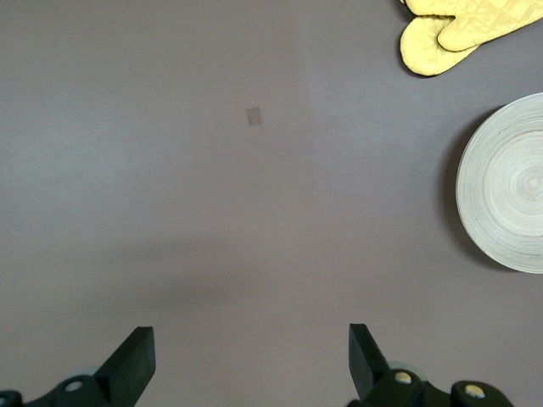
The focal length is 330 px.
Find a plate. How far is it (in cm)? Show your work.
Pixel: (501, 170)
Edge pixels: (499, 110), (499, 262)
Span in the image = 262 − 110 = 152 px
Real span ≈ 25.4 cm
Distance from the camera = focal length × real span ÷ span in the image = 330 × 25.4 ÷ 152 = 55.1 cm
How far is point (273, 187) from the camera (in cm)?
58.1
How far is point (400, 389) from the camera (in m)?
0.098
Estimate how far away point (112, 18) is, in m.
0.560
